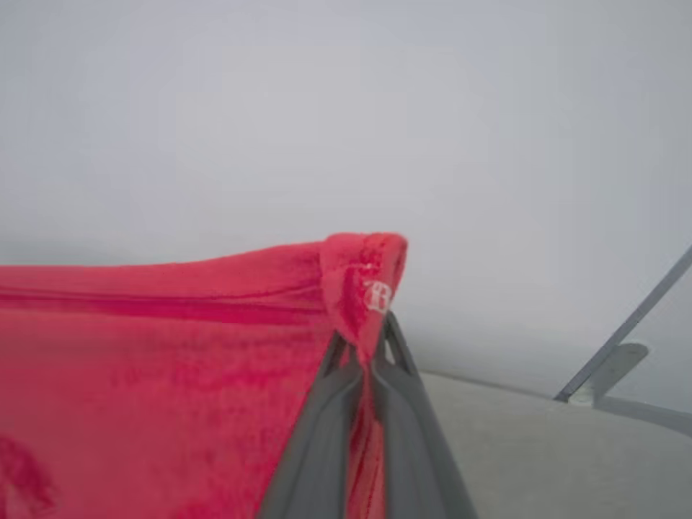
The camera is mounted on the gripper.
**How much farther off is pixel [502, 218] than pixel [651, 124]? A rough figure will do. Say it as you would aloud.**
ten centimetres

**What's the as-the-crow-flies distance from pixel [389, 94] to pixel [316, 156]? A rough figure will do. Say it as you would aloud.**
nine centimetres

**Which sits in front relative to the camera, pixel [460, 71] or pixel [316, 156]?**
pixel [460, 71]

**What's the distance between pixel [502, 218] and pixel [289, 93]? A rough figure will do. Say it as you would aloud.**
twenty-four centimetres

